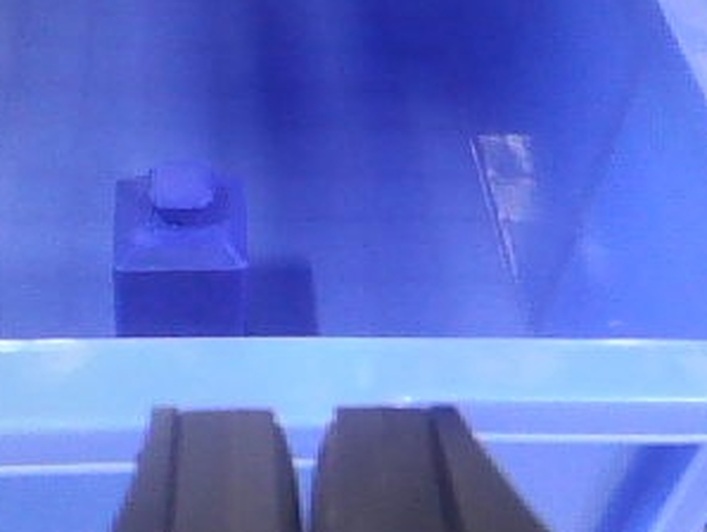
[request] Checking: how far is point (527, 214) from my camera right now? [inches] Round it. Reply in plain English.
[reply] Point (527, 214) is at a depth of 18 inches.
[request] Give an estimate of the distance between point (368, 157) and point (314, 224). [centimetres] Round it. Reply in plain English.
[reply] The straight-line distance between point (368, 157) and point (314, 224) is 5 centimetres.
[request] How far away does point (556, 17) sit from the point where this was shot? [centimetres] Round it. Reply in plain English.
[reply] From where the picture was taken, point (556, 17) is about 44 centimetres away.
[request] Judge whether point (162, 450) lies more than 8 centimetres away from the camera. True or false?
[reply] True
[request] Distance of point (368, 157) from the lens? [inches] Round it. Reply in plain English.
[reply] Looking through the camera, point (368, 157) is about 20 inches away.
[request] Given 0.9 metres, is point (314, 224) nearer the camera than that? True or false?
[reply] True
